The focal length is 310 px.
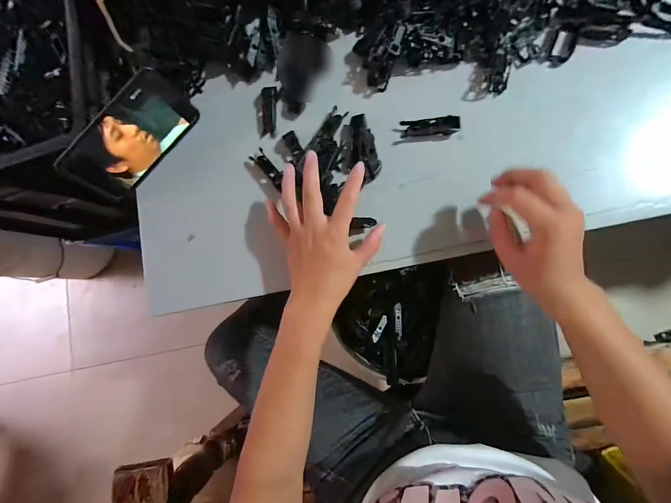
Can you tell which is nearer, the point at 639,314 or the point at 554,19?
the point at 554,19

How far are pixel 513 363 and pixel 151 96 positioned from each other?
1.922ft

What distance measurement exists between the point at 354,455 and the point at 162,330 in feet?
4.24

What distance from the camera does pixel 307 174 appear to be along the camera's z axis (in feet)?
1.04

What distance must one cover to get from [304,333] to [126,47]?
1.487ft

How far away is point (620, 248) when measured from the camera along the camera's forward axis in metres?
0.90

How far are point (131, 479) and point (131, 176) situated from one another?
1.360ft

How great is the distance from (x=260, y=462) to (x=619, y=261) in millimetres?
1115

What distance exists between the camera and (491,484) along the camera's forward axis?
9.98 inches

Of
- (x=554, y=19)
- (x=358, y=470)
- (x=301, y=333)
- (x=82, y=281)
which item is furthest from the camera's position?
(x=82, y=281)

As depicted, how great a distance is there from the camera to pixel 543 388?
41.2cm

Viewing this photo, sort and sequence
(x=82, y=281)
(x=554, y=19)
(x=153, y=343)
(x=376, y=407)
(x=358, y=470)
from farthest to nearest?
(x=153, y=343) > (x=82, y=281) > (x=376, y=407) > (x=358, y=470) > (x=554, y=19)

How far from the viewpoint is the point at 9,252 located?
794 mm

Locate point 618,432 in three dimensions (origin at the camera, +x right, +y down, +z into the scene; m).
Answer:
(0.267, 0.170, 0.288)

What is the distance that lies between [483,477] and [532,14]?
48.8 centimetres

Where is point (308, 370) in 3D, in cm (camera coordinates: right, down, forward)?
(-2.9, 12.8, 32.7)

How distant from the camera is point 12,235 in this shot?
0.77 metres

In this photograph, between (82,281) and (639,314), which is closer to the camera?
(639,314)

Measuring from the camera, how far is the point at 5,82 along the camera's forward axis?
0.47 meters

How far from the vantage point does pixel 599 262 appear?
3.147 ft

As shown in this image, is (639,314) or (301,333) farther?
(639,314)

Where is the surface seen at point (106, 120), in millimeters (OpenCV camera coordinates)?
(-272, -156, 363)

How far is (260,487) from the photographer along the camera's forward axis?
0.29m
